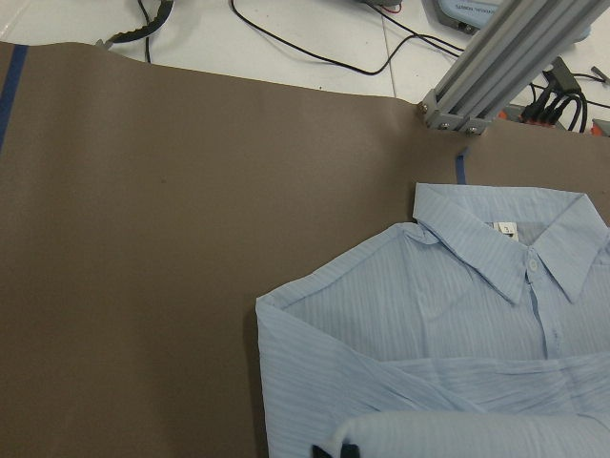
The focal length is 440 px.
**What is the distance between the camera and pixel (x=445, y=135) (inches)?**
17.8 inches.

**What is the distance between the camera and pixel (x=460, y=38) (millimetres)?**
700 millimetres.

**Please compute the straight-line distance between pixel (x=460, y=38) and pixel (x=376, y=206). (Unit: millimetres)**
454 millimetres.

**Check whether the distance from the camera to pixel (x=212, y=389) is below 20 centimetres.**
No.

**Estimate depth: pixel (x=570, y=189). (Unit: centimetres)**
47.6 centimetres.

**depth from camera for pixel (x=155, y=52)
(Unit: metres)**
0.525 metres.

